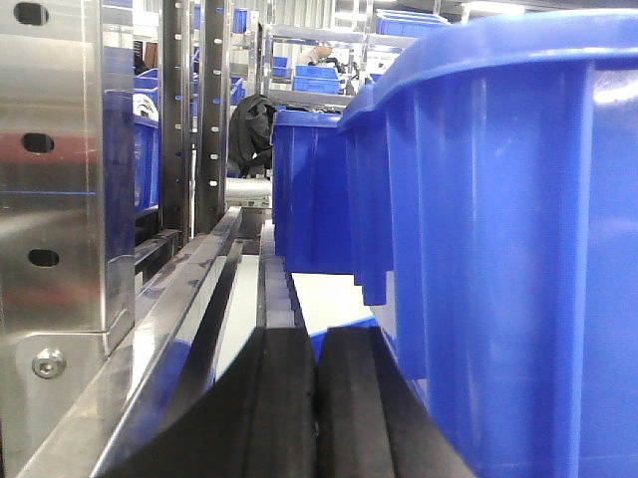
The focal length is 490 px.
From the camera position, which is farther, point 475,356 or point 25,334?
point 25,334

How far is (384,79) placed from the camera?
0.713ft

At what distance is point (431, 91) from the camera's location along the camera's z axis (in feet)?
0.586

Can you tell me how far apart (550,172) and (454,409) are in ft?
0.324

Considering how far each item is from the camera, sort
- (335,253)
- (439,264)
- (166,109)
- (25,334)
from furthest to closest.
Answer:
1. (166,109)
2. (335,253)
3. (25,334)
4. (439,264)

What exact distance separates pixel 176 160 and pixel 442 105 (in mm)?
739

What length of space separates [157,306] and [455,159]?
8.69 inches

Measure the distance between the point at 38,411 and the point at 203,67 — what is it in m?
0.722

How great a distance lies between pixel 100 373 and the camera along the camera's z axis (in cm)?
21.9

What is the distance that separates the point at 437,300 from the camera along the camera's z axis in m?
0.195

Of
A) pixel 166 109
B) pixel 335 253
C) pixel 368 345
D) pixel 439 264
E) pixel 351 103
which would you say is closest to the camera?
pixel 368 345

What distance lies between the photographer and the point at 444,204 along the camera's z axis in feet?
0.593

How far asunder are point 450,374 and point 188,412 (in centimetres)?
14.0

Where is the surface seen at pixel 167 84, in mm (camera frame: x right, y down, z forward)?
(-235, -227, 847)

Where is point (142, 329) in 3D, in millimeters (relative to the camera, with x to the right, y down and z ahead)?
(-86, 58, 261)

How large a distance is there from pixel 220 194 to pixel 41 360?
0.676 m

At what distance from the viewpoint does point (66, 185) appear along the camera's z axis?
0.211 meters

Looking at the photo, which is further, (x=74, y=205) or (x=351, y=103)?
(x=351, y=103)

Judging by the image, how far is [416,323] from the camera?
21.9 centimetres

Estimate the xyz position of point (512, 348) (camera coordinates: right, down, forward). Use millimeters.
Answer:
(71, 45, 171)

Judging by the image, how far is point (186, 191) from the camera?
0.863 meters

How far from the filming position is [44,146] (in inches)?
8.04
